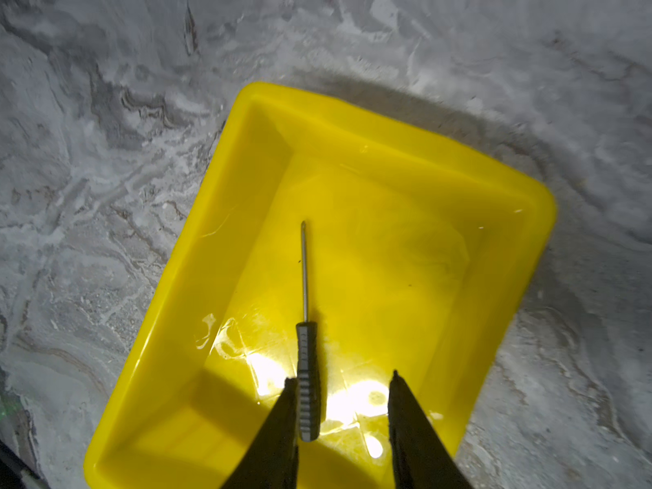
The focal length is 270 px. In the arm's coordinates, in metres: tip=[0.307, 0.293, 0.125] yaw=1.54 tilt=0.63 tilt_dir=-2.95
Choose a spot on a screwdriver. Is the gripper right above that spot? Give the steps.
Screwdriver: pixel (309, 379)
Spot straight below the gripper: (375, 336)
Gap right in the picture ≈ -0.046 m
Gap up in the picture ≈ -0.025 m
Picture right, in the arm's axes = (cos(yaw), sin(yaw)) = (cos(1.54), sin(1.54)) = (0.031, 1.000)
Picture up, in the arm's axes = (-sin(yaw), cos(yaw)) = (-1.000, 0.031)
Move = gap right × picture right + gap up × picture up = -0.046 × (0.031, 1.000) + (-0.025) × (-1.000, 0.031) = (0.024, -0.047) m
New position = tip + move = (0.307, 0.293) + (0.024, -0.047) = (0.331, 0.246) m
Distance to move = √(0.024² + (-0.047)²) = 0.053 m
Lined up (within 0.02 m)? 0.053 ≥ 0.02, so no
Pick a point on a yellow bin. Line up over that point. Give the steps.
Yellow bin: pixel (431, 225)
Spot straight below the gripper: (375, 336)
Gap right in the picture ≈ 0.044 m
Gap up in the picture ≈ 0.079 m
Picture right, in the arm's axes = (cos(yaw), sin(yaw)) = (cos(1.54), sin(1.54)) = (0.031, 1.000)
Picture up, in the arm's axes = (-sin(yaw), cos(yaw)) = (-1.000, 0.031)
Move = gap right × picture right + gap up × picture up = 0.044 × (0.031, 1.000) + 0.079 × (-1.000, 0.031) = (-0.078, 0.046) m
New position = tip + move = (0.307, 0.293) + (-0.078, 0.046) = (0.229, 0.339) m
Distance to move = √((-0.078)² + 0.046²) = 0.091 m
Lined up before moving (within 0.02 m)? 0.091 ≥ 0.02, so no
